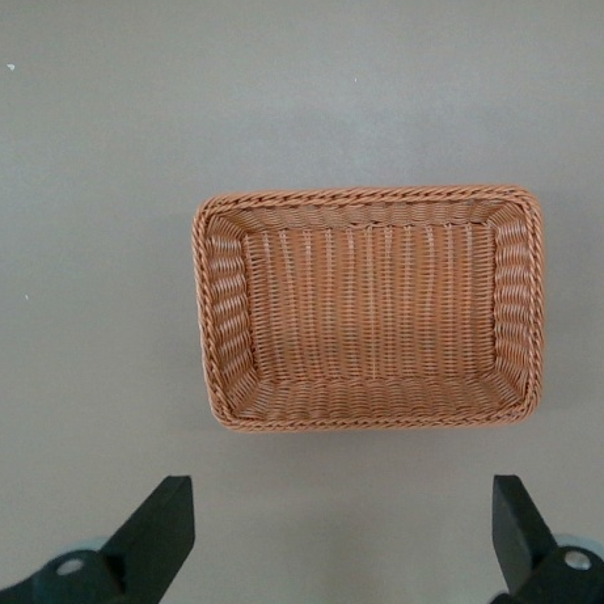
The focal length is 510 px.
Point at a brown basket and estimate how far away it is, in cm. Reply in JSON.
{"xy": [362, 308], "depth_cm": 56.5}
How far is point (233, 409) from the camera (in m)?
0.527
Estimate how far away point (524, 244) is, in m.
0.515
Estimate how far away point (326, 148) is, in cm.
54.4
